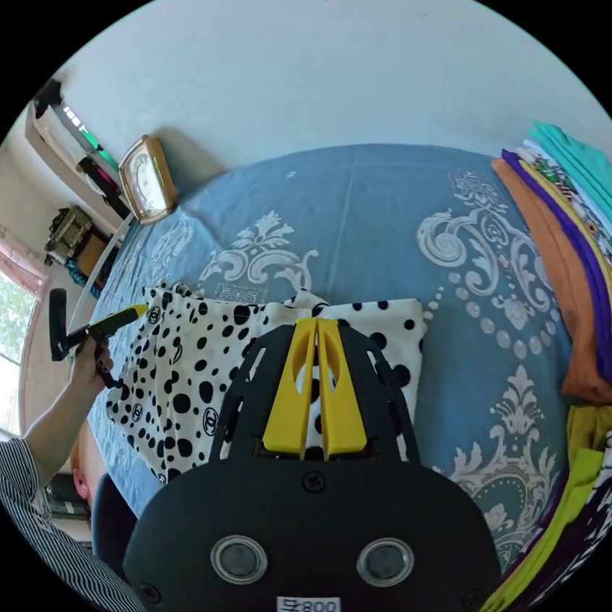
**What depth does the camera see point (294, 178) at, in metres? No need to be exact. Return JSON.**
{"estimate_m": 0.56}

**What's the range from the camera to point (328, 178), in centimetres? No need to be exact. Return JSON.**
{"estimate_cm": 50}

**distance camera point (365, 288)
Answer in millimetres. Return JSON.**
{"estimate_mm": 329}

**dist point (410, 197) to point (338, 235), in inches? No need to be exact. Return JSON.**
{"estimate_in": 8}

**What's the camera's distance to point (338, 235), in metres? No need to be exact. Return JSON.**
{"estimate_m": 0.40}

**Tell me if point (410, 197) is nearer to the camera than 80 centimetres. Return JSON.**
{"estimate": true}

